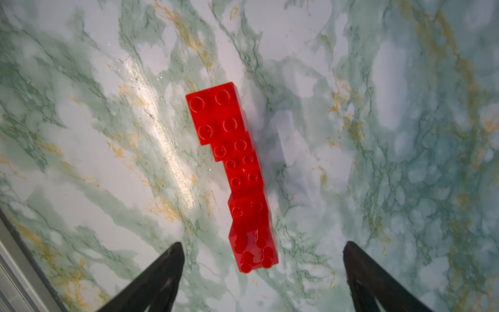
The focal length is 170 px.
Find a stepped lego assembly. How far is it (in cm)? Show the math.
Position in the image: (214, 104)
Opposite edges: (209, 88), (264, 267)
Size in pixels = sqrt((264 - 209)^2 + (267 - 88)^2) = 187 px
Physical size ≈ 12.5 cm
Distance from the camera = focal length * physical size / size in pixels = 170 * 12.5 / 187 = 11.4 cm
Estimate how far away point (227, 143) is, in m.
0.121
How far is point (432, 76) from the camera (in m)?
0.185
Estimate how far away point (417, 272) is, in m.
0.234
